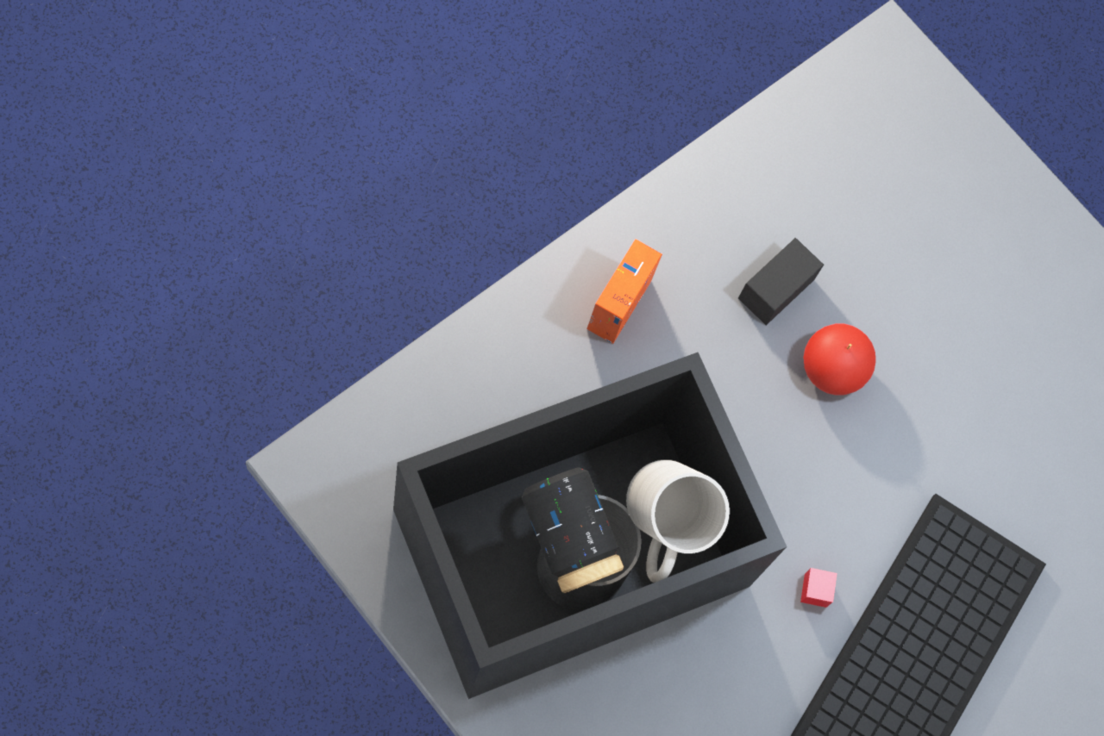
1. So how far away from us is the point at (153, 163) in this picture? A rough figure will do.
About 2.6 metres.
2. So how far away from us is the keyboard near (925, 632) in this picture? A rough figure will do.
About 1.9 metres.
3. So how far away from us is the point at (815, 199) in this picture? A rough figure will do.
About 2.0 metres.
